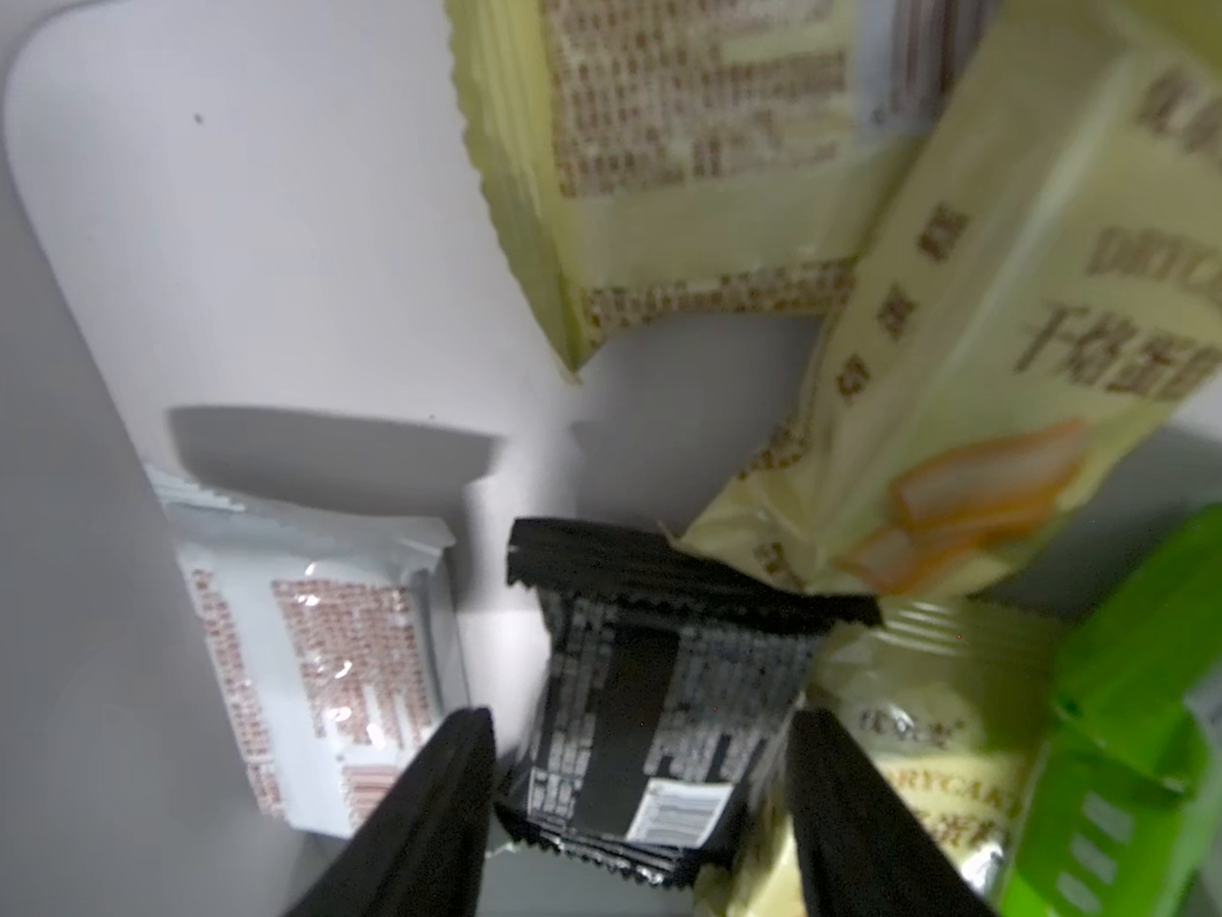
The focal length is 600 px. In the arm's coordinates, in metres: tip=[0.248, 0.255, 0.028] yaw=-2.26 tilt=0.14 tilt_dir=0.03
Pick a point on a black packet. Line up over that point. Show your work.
Black packet: at (669, 664)
Spot straight below the gripper: (649, 740)
Gap right in the image: about 0.003 m
Gap up in the image: about 0.017 m
Image right, in the arm's axes = (cos(yaw), sin(yaw)) = (cos(-2.26), sin(-2.26)) = (-0.636, -0.772)
Image up, in the arm's axes = (-sin(yaw), cos(yaw)) = (0.772, -0.636)
Move = gap right * image right + gap up * image up = 0.003 * (-0.636, -0.772) + 0.017 * (0.772, -0.636) = (0.011, -0.013) m
Target = tip + move = (0.248, 0.255) + (0.011, -0.013) = (0.259, 0.242) m
Distance to move = sqrt(0.011^2 + (-0.013)^2) = 0.017 m
Lined up already (within 0.02 m)? 0.017 < 0.02, so yes
